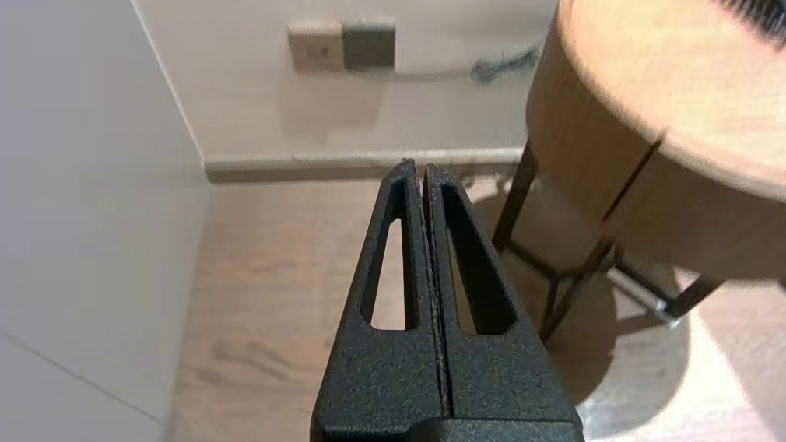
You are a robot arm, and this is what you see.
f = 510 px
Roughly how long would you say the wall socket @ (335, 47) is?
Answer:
close to 172 mm
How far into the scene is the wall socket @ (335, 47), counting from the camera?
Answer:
Depth: 834 mm.
